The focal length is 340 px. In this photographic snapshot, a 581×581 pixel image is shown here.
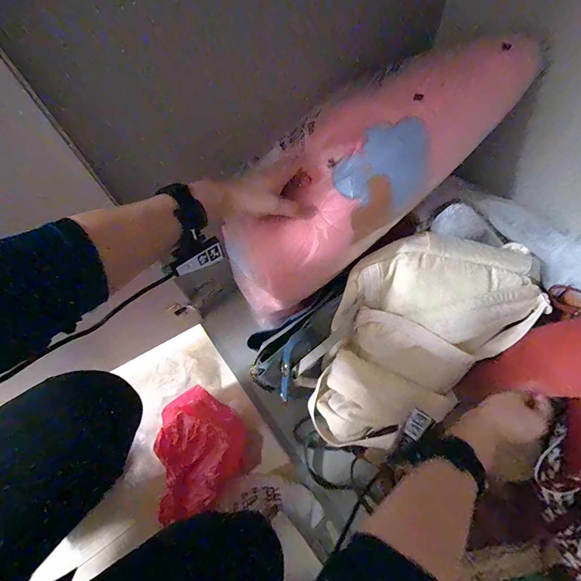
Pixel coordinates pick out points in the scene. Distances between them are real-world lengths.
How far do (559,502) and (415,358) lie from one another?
283 millimetres

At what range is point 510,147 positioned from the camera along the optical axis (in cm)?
55.8

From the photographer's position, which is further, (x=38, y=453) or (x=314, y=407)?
(x=314, y=407)

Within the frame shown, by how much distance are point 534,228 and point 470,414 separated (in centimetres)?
36.1

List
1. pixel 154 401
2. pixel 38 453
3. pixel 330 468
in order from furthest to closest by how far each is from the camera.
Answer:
1. pixel 154 401
2. pixel 330 468
3. pixel 38 453

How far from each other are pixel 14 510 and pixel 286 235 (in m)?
0.48

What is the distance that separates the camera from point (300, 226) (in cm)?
47.2

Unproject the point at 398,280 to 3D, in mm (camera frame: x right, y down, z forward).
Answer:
(170, -15, 543)

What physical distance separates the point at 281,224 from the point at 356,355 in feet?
0.79

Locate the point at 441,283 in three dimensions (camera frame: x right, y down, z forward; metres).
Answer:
(0.238, -0.012, 0.543)

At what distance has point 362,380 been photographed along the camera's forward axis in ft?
1.79

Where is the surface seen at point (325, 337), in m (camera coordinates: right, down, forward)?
(0.057, 0.077, 0.563)

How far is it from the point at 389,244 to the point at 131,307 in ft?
1.53

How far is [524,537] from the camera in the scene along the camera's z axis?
495 millimetres

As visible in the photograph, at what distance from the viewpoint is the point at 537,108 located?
51.6cm

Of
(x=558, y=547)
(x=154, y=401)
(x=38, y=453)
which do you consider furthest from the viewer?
(x=154, y=401)

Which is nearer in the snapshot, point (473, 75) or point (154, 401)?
point (473, 75)

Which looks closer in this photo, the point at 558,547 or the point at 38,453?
the point at 38,453

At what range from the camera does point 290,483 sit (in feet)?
2.27

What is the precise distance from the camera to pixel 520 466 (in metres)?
0.53

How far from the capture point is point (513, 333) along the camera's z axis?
59.3 cm

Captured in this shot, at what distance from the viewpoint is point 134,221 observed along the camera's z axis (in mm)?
373

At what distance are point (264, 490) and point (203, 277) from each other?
0.44m
